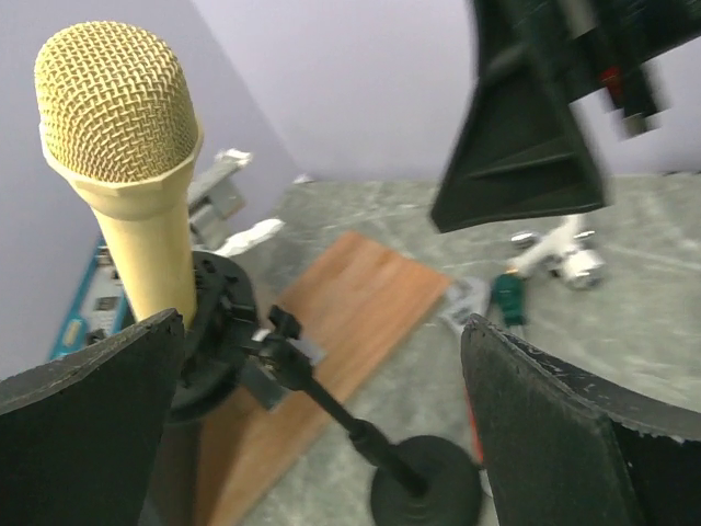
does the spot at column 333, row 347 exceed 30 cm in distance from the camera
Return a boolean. True
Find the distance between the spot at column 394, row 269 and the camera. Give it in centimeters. 64.2 cm
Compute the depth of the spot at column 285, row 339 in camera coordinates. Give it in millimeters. 277 mm
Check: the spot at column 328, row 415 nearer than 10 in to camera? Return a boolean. False
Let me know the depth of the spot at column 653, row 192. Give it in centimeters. 55.7 cm
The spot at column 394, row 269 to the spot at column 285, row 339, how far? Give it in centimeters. 38.0 cm
